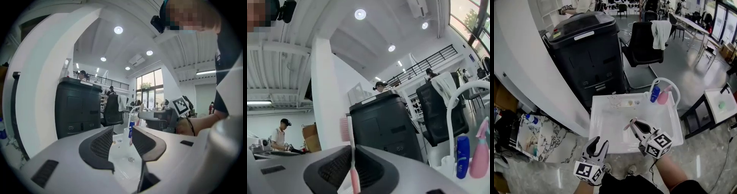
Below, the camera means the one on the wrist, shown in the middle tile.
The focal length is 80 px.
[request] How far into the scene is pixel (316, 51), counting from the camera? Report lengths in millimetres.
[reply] Depth: 759 mm.
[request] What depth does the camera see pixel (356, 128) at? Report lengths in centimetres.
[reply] Around 67.2 cm.
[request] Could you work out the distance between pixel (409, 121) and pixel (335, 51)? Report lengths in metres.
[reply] I'd say 5.436 m.
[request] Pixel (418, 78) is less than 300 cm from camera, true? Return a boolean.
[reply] false
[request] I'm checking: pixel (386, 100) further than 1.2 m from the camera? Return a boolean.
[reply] false
